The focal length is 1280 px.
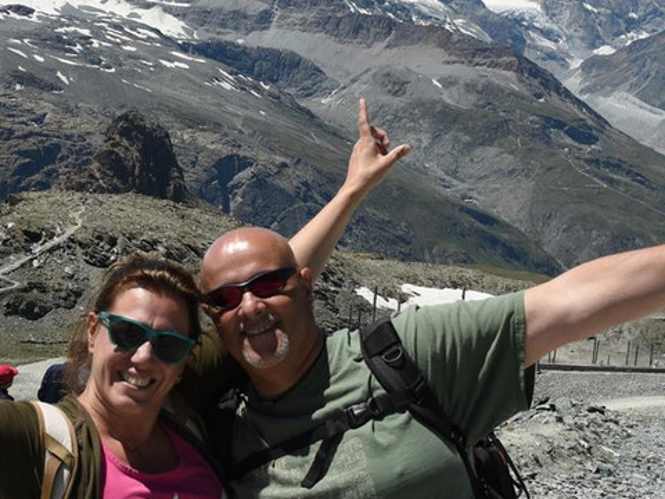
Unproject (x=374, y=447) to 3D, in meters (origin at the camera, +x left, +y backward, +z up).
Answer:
(-0.18, -5.63, -0.86)

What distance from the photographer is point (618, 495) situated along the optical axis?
31.5 m

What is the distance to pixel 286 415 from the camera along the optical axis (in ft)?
19.0

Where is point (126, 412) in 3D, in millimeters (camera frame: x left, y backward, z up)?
(869, -5386, -687)

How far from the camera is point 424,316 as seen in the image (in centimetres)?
579

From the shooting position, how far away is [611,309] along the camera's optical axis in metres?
5.58

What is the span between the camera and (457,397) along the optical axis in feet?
18.6

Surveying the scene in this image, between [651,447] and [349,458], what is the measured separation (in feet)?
124

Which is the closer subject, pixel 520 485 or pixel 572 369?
pixel 520 485

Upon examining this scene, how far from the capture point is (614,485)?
32795 millimetres

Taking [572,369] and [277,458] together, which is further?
[572,369]

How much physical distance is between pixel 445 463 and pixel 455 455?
0.06 m

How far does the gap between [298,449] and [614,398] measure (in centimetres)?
5563

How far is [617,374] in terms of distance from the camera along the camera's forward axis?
69.6 metres

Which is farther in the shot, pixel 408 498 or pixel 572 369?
pixel 572 369

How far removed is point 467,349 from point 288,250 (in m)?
0.96

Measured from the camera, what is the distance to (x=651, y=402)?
57.7 meters

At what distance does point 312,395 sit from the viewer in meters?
5.77

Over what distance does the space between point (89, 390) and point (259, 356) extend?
0.77 meters

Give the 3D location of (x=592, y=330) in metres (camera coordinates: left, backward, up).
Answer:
(-1.11, -5.61, -0.35)

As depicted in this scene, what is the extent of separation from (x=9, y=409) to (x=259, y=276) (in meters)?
1.26
